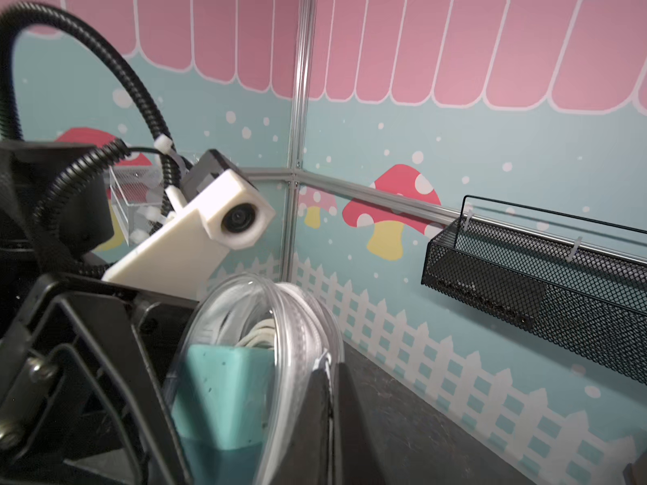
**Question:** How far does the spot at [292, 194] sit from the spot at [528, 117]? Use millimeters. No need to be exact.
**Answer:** approx 643 millimetres

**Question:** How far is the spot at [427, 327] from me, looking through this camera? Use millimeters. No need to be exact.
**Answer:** Around 679 millimetres.

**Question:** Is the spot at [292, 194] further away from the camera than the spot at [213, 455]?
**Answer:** Yes

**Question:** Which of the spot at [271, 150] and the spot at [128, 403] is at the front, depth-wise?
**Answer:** The closer one is the spot at [128, 403].

